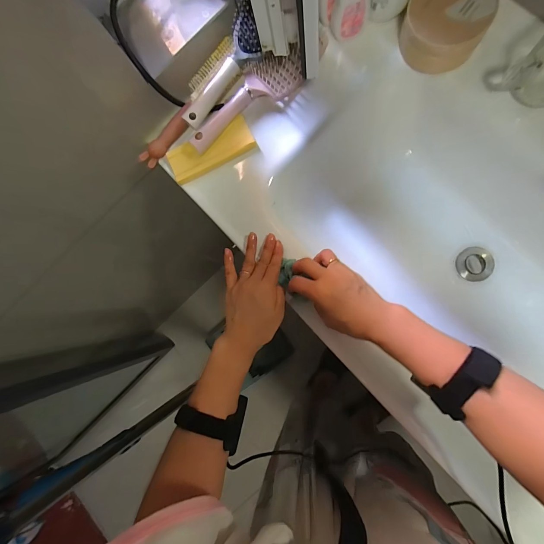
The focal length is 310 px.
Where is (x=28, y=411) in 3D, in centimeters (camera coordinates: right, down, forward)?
(-102.7, 58.8, 129.2)

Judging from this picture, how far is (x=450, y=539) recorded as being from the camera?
0.36 meters

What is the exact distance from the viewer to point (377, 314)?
0.34 metres

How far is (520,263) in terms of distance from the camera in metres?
0.49

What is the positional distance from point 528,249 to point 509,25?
0.32 meters

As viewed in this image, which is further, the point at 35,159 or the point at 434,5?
the point at 35,159

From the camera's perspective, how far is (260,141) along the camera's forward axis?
46.5 cm

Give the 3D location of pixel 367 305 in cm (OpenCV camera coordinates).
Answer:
(10.8, 3.7, 34.7)

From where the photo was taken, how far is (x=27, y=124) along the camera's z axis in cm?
66.5

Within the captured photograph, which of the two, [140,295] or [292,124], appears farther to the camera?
[140,295]

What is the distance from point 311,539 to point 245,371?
0.20 metres

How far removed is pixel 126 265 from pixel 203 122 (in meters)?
0.66

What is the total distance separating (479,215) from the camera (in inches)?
19.69

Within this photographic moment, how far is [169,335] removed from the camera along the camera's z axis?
1.26 metres

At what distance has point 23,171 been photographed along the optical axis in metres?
0.68

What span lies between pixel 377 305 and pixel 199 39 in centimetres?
43.5

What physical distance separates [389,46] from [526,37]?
17.2 cm

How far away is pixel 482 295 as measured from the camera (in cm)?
52.3

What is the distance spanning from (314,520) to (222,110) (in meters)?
0.56

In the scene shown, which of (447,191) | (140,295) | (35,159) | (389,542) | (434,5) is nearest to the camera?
(389,542)

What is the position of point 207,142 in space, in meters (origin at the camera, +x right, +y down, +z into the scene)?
(-0.095, -0.192, 0.453)

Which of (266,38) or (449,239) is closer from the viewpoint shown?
(266,38)

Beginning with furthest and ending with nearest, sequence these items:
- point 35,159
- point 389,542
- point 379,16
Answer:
point 35,159
point 379,16
point 389,542
